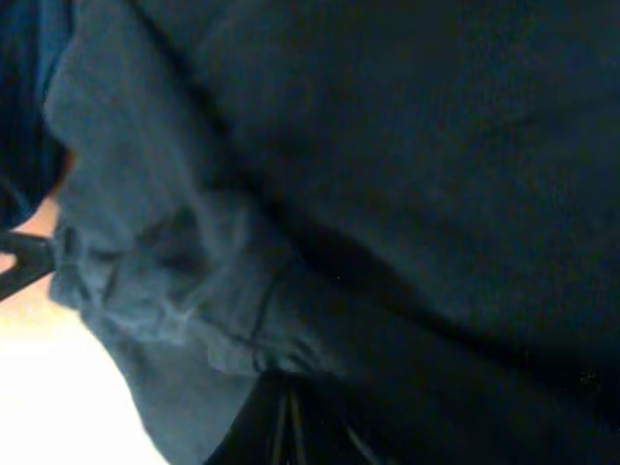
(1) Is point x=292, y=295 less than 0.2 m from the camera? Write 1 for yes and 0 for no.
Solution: 1
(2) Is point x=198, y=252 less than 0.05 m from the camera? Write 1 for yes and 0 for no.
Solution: 0
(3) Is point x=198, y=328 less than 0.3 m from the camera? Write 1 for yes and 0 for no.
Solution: 1
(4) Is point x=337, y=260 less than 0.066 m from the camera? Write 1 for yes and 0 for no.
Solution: 0
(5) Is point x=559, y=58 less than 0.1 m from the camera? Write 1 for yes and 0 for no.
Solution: 1
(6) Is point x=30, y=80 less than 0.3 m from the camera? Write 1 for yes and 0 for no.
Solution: 1
